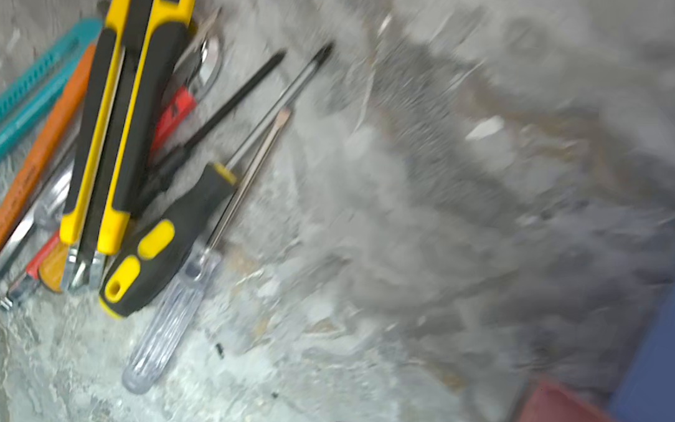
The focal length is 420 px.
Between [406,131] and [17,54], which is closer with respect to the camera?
[406,131]

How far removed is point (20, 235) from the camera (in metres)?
0.201

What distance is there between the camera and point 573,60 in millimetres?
197

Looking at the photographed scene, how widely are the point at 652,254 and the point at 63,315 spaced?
26.2 centimetres

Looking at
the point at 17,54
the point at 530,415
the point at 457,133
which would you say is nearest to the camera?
the point at 530,415

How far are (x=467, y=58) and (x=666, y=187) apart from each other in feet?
0.273

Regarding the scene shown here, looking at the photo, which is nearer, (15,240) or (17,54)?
(15,240)

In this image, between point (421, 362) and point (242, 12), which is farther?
point (242, 12)

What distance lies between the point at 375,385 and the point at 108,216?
0.448ft

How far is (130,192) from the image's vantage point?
17.7cm

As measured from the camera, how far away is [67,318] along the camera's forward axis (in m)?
0.199

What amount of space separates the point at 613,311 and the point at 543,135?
0.067m

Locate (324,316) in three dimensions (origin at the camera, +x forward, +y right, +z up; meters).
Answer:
(0.191, -0.008, -0.044)

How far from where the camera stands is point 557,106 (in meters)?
0.195

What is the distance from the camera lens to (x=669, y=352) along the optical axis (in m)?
0.178

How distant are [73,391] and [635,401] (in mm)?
240

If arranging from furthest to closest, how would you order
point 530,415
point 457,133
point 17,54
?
point 17,54
point 457,133
point 530,415

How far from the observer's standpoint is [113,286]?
177 millimetres

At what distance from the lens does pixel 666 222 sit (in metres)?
0.188

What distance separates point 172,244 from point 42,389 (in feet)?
0.376

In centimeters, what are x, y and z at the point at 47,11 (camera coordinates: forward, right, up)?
(22.2, -17.7, 11.6)

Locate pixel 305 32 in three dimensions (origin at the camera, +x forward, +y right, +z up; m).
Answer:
(0.207, -0.017, 0.082)

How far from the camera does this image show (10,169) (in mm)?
212
